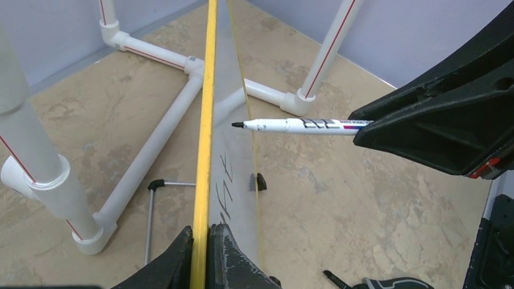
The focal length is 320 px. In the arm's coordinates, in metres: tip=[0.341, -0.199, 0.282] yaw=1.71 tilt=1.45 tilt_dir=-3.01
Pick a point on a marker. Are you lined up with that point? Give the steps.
Marker: at (297, 126)
Going straight down, the gripper lands at: (207, 229)
Gap right in the image ~ 0.054 m
Gap up in the image ~ 0.074 m
Image right, in the arm's axes = (cos(yaw), sin(yaw)) = (cos(1.71), sin(1.71)) = (-0.139, 0.990)
Image up, in the arm's axes = (-sin(yaw), cos(yaw)) = (-0.990, -0.139)
Move = gap right * image right + gap up * image up = 0.054 * (-0.139, 0.990) + 0.074 * (-0.990, -0.139) = (-0.081, 0.043) m
New position = tip + move = (0.341, -0.199) + (-0.081, 0.043) = (0.260, -0.156) m
Distance to move = sqrt((-0.081)**2 + 0.043**2) = 0.092 m
Lined up (within 0.02 m)? 0.092 >= 0.02, so no
